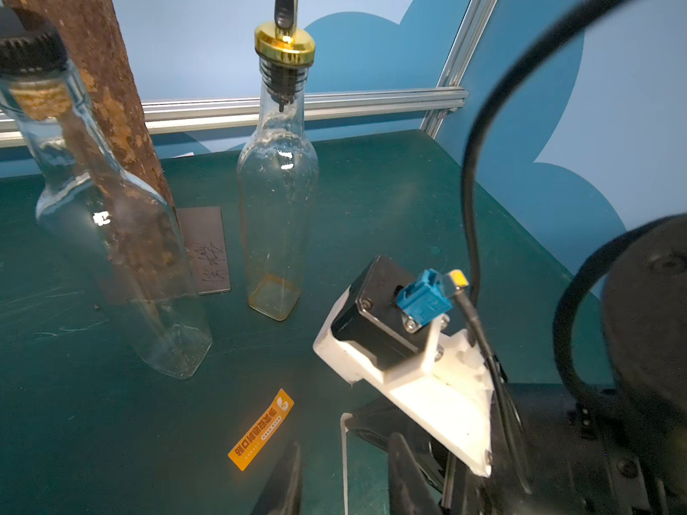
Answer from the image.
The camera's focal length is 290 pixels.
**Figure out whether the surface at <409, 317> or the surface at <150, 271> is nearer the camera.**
the surface at <409, 317>

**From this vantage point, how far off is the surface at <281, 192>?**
roughly 8.7 inches

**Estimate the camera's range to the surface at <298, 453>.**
roughly 2.9 inches

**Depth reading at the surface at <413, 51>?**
roughly 23.7 inches

